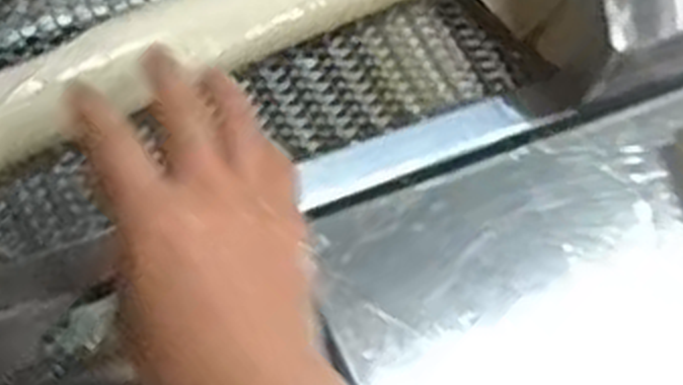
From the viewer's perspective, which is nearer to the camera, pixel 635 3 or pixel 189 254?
pixel 189 254

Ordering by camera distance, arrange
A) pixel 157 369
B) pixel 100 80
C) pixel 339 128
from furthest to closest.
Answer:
pixel 339 128 → pixel 100 80 → pixel 157 369

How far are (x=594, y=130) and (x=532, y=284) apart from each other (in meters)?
0.099

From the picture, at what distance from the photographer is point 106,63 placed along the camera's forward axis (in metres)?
0.568

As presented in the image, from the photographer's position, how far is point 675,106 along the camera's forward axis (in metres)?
0.652

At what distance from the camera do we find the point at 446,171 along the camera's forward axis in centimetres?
60.8

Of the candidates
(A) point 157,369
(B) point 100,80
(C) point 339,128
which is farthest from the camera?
(C) point 339,128

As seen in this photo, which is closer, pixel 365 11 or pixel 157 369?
pixel 157 369

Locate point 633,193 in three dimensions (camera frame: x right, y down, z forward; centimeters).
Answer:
(15.4, 0.0, 62.1)

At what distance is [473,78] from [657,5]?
4.10 inches

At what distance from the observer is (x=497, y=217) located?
0.599 metres

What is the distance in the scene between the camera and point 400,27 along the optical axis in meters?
0.649

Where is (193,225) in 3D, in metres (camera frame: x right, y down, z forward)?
(-0.059, 0.013, 0.458)

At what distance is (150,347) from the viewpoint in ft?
1.449

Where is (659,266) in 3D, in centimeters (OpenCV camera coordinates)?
(16.4, 3.8, 60.7)

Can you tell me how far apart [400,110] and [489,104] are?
0.048 m

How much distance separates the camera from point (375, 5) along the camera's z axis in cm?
63.7

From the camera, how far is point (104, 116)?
0.494m

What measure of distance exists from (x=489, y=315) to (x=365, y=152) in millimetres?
104

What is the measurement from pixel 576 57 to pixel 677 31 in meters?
0.053

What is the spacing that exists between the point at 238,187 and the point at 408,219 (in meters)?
0.136

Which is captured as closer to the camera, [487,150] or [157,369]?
[157,369]

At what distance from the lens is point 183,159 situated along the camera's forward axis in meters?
0.483
